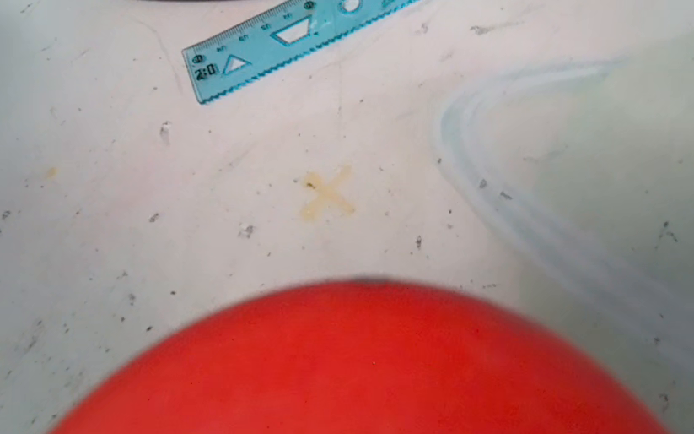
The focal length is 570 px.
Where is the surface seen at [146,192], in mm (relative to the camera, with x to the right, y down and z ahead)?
(-71, -9, 230)

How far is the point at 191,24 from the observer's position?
0.261 metres

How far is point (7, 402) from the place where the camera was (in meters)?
0.212

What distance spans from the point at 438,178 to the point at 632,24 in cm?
9.6

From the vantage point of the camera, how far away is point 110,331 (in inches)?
8.32

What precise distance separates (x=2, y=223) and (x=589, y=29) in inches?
9.15

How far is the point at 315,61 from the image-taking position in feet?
0.769

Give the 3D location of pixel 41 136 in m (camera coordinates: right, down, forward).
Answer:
(-0.118, -0.031, 0.256)

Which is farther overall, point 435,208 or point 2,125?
point 2,125

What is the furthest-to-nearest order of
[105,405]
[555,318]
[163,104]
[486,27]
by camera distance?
[163,104] → [486,27] → [555,318] → [105,405]

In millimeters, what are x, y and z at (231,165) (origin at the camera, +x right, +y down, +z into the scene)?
(-40, -18, 225)

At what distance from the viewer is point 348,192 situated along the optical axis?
0.206 metres

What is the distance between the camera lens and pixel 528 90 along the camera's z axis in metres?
0.202

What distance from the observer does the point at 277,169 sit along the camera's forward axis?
0.218m

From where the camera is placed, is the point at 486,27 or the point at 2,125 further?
the point at 2,125

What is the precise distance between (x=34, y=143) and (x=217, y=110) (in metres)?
0.076

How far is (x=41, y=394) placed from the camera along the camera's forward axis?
8.22 inches

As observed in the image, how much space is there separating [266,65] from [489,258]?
11.9 cm

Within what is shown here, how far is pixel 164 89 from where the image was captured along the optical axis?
249 mm

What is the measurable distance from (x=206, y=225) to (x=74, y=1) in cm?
13.8

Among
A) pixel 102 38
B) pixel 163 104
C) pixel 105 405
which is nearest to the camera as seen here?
pixel 105 405

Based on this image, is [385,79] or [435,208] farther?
[385,79]

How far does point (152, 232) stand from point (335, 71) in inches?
3.43
